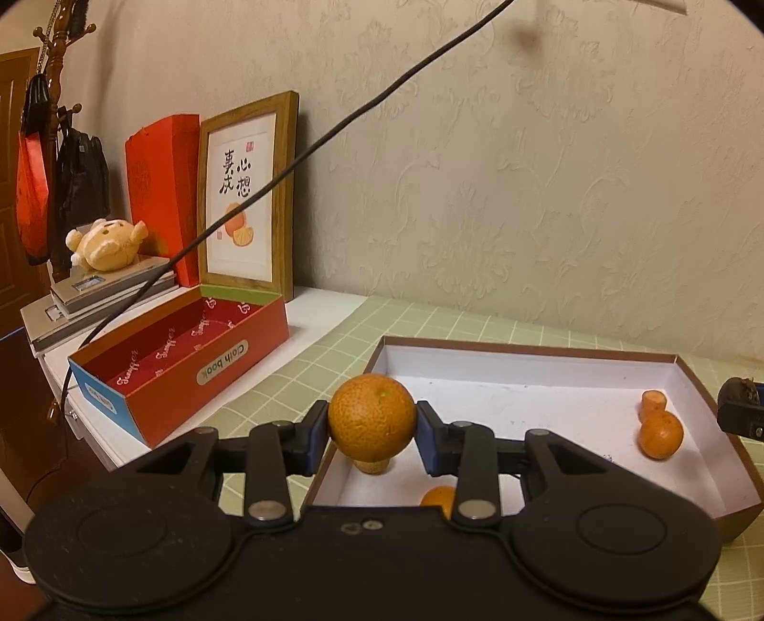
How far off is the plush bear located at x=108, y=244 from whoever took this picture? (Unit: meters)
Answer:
About 0.569 meters.
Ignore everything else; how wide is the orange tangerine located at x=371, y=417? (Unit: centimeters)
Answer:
I'd estimate 3.6 centimeters.
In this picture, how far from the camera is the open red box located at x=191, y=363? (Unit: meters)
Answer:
0.307 meters from the camera.
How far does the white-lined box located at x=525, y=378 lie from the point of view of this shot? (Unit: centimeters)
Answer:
It's roughly 33.5 centimeters from the lens.
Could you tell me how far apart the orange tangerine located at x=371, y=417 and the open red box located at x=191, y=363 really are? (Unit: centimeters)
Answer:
roughly 24.6 centimeters
